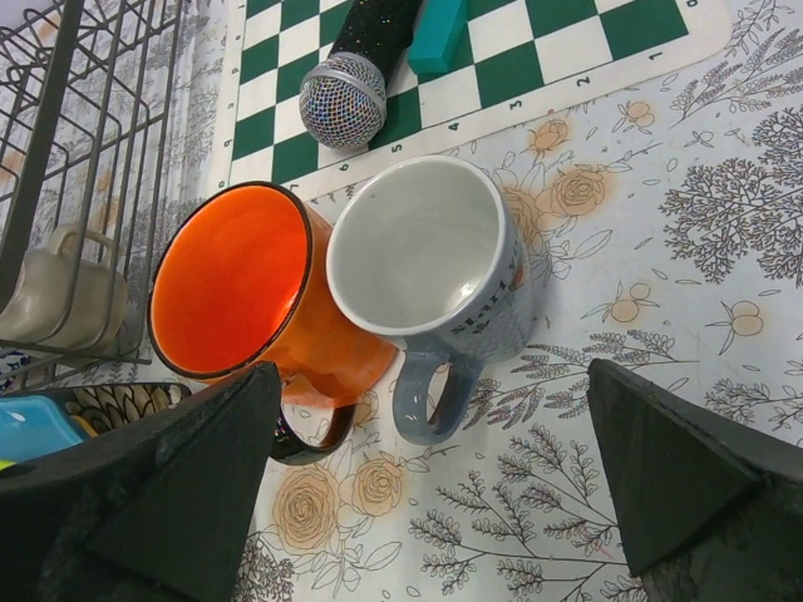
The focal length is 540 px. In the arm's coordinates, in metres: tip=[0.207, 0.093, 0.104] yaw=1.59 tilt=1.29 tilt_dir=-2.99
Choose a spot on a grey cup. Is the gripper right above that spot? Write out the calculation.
Grey cup: at (430, 257)
Spot straight below the gripper: (531, 432)
Gap right in the picture ≈ -0.029 m
Gap up in the picture ≈ 0.071 m
Picture right, in the arm's axes = (cos(yaw), sin(yaw)) = (cos(1.59), sin(1.59)) = (-0.019, 1.000)
Picture up, in the arm's axes = (-sin(yaw), cos(yaw)) = (-1.000, -0.019)
Move = gap right × picture right + gap up × picture up = -0.029 × (-0.019, 1.000) + 0.071 × (-1.000, -0.019) = (-0.070, -0.030) m
New position = tip + move = (0.207, 0.093) + (-0.070, -0.030) = (0.137, 0.063) m
Distance to move = √((-0.070)² + (-0.030)²) = 0.076 m
Lined up (within 0.02 m)? 0.076 ≥ 0.02, so no
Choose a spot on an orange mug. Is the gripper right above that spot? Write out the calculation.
Orange mug: at (231, 282)
Spot straight below the gripper: (531, 432)
Gap right in the picture ≈ -0.135 m
Gap up in the picture ≈ 0.075 m
Picture right, in the arm's axes = (cos(yaw), sin(yaw)) = (cos(1.59), sin(1.59)) = (-0.019, 1.000)
Picture up, in the arm's axes = (-sin(yaw), cos(yaw)) = (-1.000, -0.019)
Move = gap right × picture right + gap up × picture up = -0.135 × (-0.019, 1.000) + 0.075 × (-1.000, -0.019) = (-0.072, -0.136) m
New position = tip + move = (0.207, 0.093) + (-0.072, -0.136) = (0.135, -0.043) m
Distance to move = √((-0.072)² + (-0.136)²) = 0.154 m
Lined up (within 0.02 m)? 0.154 ≥ 0.02, so no
